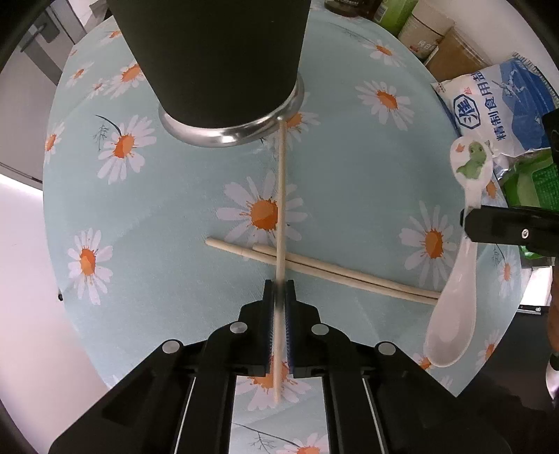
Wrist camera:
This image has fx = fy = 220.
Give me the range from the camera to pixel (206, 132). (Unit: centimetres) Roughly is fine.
About 13cm.
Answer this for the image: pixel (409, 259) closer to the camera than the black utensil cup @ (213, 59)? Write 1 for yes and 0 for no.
0
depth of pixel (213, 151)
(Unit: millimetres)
About 136mm.
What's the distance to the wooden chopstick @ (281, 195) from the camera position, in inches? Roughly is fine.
About 5in.
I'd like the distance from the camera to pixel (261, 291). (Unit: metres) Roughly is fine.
About 0.13m.
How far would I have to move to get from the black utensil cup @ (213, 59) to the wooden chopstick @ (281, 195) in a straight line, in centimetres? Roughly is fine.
About 9cm.
